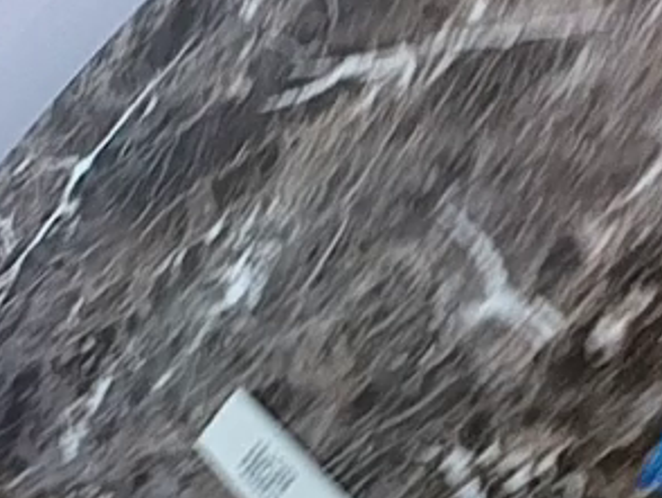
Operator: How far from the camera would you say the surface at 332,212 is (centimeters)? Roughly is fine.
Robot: 32 cm
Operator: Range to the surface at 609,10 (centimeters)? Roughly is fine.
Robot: 29 cm
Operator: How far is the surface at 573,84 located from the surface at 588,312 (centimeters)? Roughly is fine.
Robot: 9 cm
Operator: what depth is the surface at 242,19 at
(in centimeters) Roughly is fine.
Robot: 42 cm
